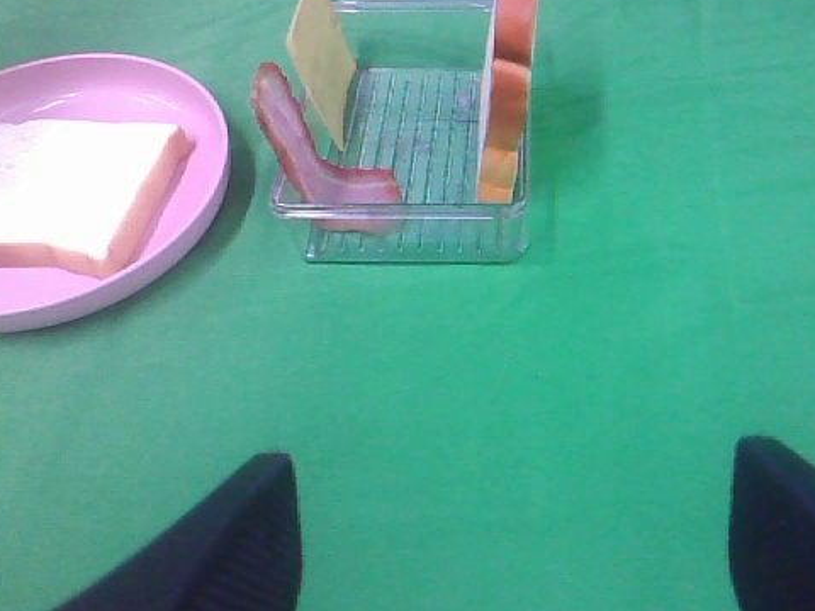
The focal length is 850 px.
lateral delta fingertips to the bread slice @ column 65, row 194
I need it in millimetres.
=> 233 millimeters left
Determine whether the bacon @ column 325, row 182 is within 300 millimeters of the end-effector fingertips. Write 1 for yes and 0 for no.
=> 0
Along the approach vector, what's the offset from the TCP to the bread slice @ column 65, row 194? I need it in millimetres.
=> 359 millimeters
